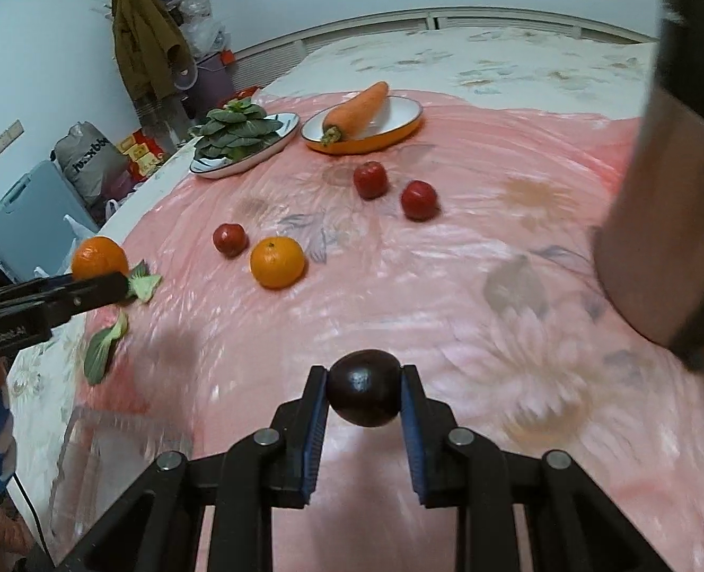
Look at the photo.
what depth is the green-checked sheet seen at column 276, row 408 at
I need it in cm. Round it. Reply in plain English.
I can't find the green-checked sheet in this picture.

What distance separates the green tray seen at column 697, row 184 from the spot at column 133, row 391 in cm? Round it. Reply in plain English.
This photo doesn't show any green tray.

Camera-wise, the spot at column 235, row 247 or the spot at column 467, row 256, which is closer? Reply in plain English.
The spot at column 467, row 256, I think.

